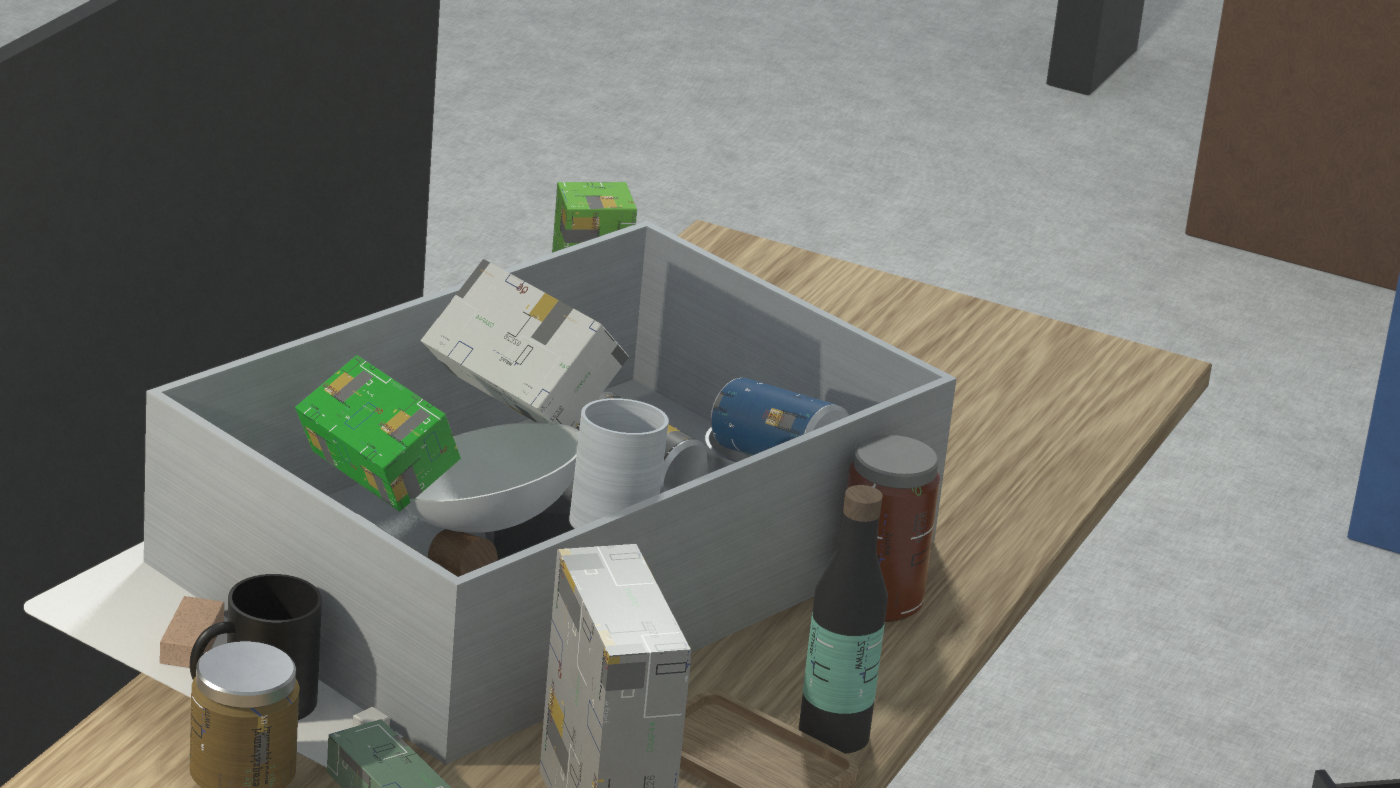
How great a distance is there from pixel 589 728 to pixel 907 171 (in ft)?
10.886

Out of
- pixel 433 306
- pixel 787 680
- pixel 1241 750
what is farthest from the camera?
pixel 1241 750

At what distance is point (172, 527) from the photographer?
10.108ft

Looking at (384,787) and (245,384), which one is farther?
(245,384)

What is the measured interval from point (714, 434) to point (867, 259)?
2.437 meters

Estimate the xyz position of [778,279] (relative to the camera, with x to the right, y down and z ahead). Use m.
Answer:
(0.083, -0.120, 3.748)

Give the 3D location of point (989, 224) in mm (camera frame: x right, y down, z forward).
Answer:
(471, -276, 5800)

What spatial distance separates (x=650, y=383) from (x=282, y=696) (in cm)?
79.3

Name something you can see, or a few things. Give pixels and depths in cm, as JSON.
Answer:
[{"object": "box", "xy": [378, 432], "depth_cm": 302.1}, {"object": "mug", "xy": [617, 457], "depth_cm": 296.3}]

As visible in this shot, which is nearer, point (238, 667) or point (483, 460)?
point (238, 667)

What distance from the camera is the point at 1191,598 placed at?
15.713 feet

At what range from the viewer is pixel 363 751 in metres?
2.831

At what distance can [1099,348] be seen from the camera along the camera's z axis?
3670mm

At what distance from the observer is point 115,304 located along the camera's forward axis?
344.3 cm

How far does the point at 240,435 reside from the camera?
10.308 ft

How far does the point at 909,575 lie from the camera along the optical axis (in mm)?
3128

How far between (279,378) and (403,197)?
837mm

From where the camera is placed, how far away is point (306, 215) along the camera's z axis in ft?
12.329
